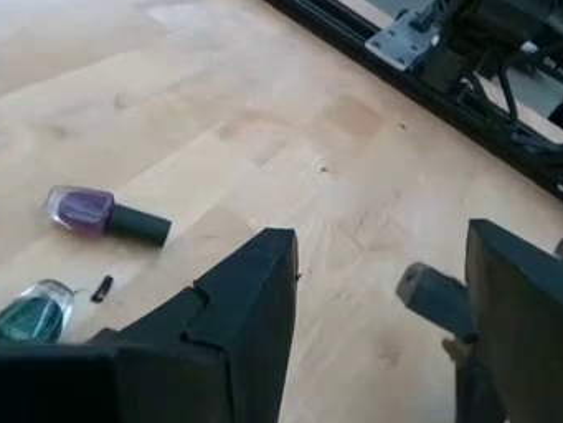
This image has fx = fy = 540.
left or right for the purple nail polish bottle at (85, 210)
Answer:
Left
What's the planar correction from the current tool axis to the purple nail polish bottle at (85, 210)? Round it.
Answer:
14 centimetres left, then 7 centimetres down
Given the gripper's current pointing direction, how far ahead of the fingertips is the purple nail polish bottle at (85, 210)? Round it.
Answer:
15 centimetres
